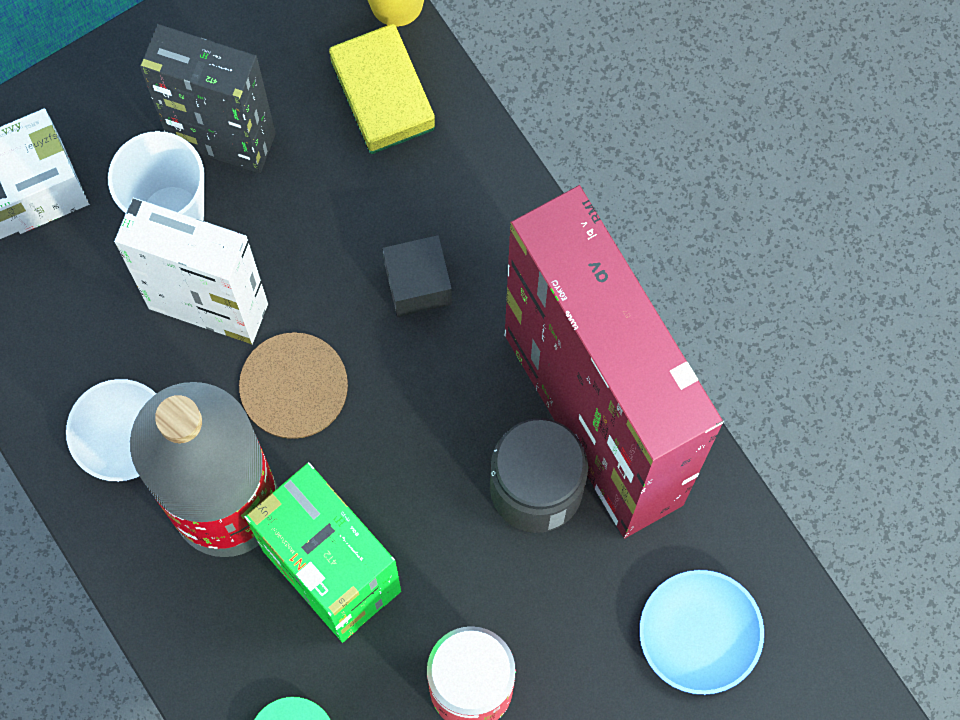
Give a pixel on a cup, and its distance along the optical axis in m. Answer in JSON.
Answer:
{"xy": [159, 174], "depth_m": 1.873}

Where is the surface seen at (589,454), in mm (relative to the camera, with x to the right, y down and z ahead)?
(86, 74, 1772)

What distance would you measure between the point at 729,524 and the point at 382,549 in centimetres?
31.9

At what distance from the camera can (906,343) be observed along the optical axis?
2.687 m

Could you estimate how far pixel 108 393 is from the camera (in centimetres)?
184.7

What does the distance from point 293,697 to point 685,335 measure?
1.036 meters

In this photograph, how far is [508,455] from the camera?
68.45 inches

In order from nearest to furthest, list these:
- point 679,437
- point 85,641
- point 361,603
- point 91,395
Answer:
1. point 679,437
2. point 361,603
3. point 91,395
4. point 85,641

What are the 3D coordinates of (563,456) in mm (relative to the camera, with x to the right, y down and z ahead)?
(64, 74, 1739)

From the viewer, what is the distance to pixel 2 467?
2646 millimetres

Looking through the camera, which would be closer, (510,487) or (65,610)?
(510,487)

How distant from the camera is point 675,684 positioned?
177.5 cm

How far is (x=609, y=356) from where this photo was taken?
1.551m

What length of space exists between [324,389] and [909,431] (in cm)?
102.7

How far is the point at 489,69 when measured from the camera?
109.19 inches

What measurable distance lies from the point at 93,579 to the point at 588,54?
47.03 inches

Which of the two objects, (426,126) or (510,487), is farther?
(426,126)

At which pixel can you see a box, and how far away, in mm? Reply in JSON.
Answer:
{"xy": [210, 97], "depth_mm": 1757}

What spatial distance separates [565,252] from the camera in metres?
1.570
